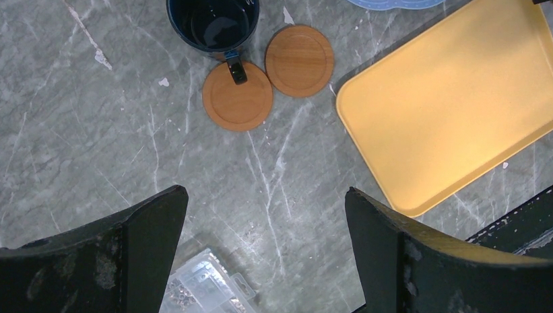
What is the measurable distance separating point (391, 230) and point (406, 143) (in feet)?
1.173

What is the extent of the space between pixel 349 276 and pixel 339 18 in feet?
1.209

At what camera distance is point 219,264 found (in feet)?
1.316

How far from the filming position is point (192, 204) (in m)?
0.398

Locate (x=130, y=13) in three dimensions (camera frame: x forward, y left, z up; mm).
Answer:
(352, 179, 175)

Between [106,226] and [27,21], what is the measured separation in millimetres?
396

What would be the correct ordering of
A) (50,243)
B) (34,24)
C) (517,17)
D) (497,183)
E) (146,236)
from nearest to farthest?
(50,243), (146,236), (34,24), (517,17), (497,183)

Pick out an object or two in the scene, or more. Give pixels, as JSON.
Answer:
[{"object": "clear plastic box", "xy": [203, 290]}]

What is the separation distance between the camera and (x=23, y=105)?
35.7cm

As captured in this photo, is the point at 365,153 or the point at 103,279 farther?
the point at 365,153

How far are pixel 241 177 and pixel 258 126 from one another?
2.91 inches

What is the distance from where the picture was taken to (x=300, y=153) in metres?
0.402

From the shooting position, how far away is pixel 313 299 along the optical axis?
1.445 ft

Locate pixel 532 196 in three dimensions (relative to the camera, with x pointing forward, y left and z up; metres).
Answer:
(0.448, -0.399, -0.063)

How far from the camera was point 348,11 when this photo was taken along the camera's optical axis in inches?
14.86

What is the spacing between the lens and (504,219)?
0.449m

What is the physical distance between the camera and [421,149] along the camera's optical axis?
16.36 inches

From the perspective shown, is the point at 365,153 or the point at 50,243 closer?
the point at 50,243
